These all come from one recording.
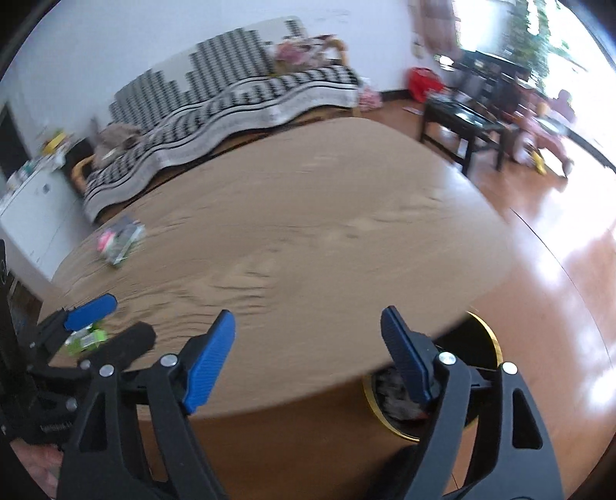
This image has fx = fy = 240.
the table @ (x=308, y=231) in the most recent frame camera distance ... 11.4 inches.
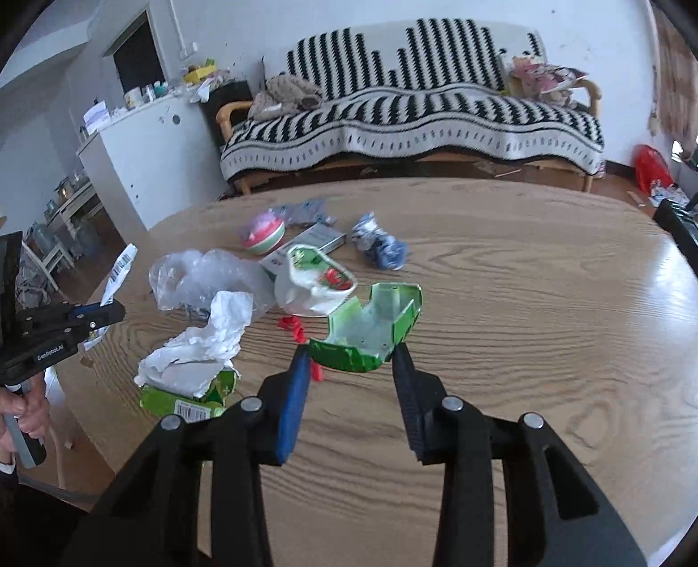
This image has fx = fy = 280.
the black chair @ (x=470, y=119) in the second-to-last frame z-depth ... 31.3 inches.
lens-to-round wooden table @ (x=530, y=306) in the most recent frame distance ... 8.4 inches.
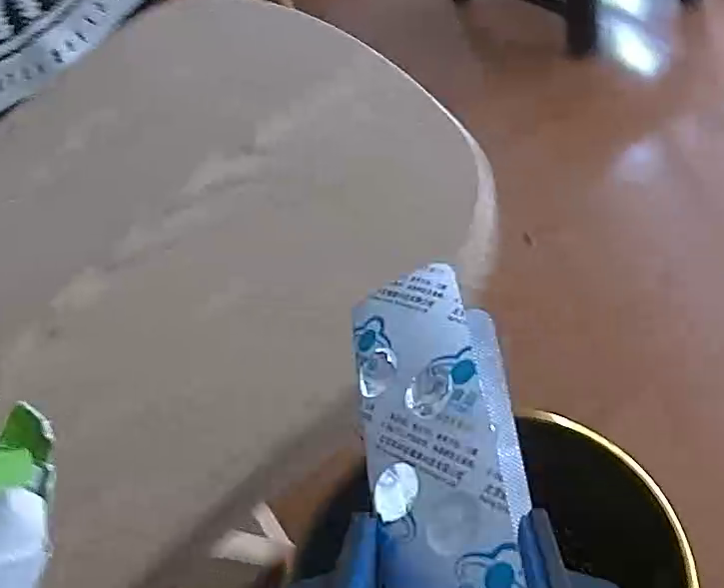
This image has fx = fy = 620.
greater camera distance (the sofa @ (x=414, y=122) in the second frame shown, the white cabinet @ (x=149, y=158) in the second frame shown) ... The white cabinet.
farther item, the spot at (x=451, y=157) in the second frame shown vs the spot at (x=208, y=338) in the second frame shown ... The spot at (x=451, y=157) in the second frame shown.
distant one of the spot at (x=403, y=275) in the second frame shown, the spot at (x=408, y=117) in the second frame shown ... The spot at (x=408, y=117) in the second frame shown.
